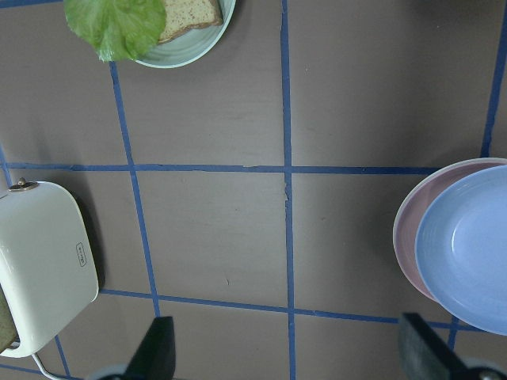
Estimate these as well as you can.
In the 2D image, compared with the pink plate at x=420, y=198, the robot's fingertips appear lower.
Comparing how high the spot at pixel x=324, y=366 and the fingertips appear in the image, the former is lower.
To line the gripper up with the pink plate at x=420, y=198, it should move 19.1 cm right and 1.5 cm up.
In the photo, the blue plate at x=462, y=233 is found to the right of the gripper.
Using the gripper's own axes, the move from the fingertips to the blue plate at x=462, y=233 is 25.4 cm right, 3.3 cm down and 31.7 cm forward.
